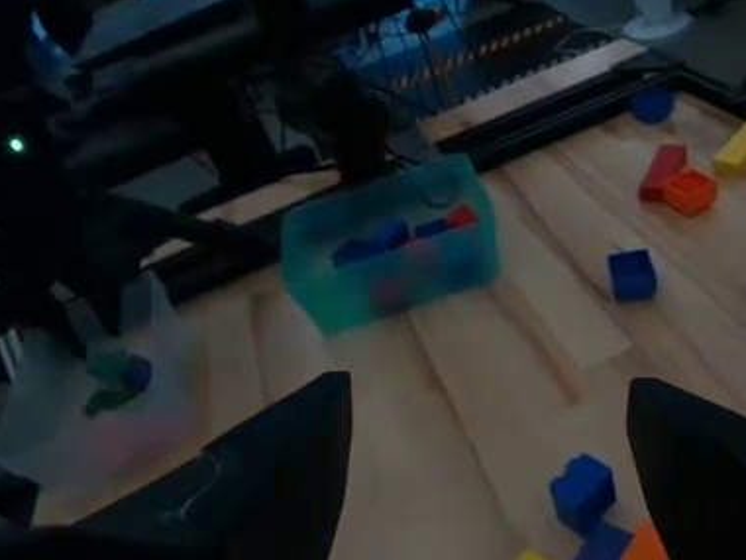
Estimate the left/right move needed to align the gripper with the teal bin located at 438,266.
10 mm left.
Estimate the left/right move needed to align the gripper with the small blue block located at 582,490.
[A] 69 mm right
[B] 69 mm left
A
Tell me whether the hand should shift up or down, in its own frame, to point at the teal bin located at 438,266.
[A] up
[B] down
B
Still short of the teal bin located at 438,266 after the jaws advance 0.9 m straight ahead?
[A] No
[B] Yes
A
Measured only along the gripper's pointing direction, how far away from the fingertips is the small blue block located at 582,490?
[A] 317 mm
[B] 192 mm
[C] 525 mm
B
